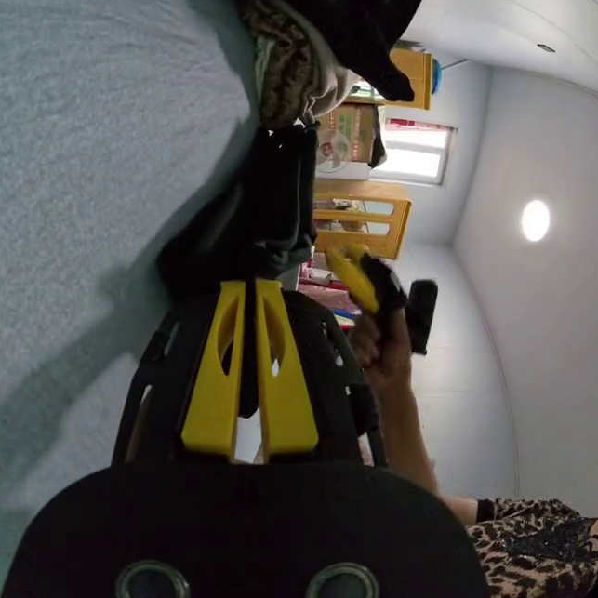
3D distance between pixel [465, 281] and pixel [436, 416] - 2.2 m.
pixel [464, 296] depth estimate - 3.5 m.
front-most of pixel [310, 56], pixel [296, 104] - Pixel [310, 56].
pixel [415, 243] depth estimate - 4.3 m.
